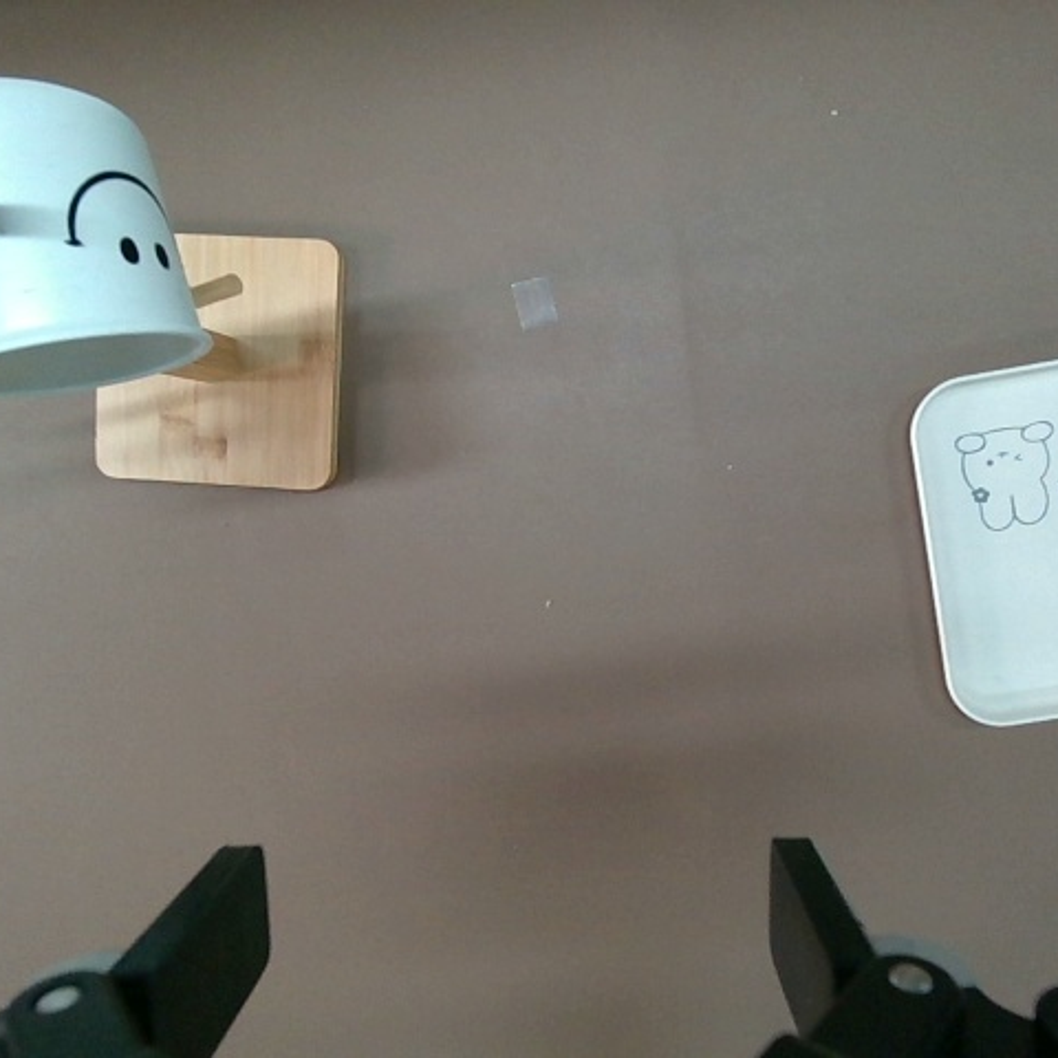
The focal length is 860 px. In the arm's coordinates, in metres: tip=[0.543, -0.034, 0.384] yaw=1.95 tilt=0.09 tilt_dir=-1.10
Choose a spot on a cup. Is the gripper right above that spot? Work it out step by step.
Cup: at (31, 241)
Where the gripper would land: (616, 576)
Gap right in the picture ≈ -0.173 m
Gap up in the picture ≈ 0.150 m
Picture right, in the arm's axes = (cos(yaw), sin(yaw)) = (cos(1.95), sin(1.95)) = (-0.370, 0.929)
Picture up, in the arm's axes = (-sin(yaw), cos(yaw)) = (-0.929, -0.370)
Move = gap right × picture right + gap up × picture up = -0.173 × (-0.370, 0.929) + 0.150 × (-0.929, -0.370) = (-0.075, -0.216) m
Goal = tip + move = (0.543, -0.034) + (-0.075, -0.216) = (0.468, -0.250) m
Distance to move = √((-0.075)² + (-0.216)²) = 0.229 m
Lined up (within 0.02 m)? 0.229 ≥ 0.02, so no
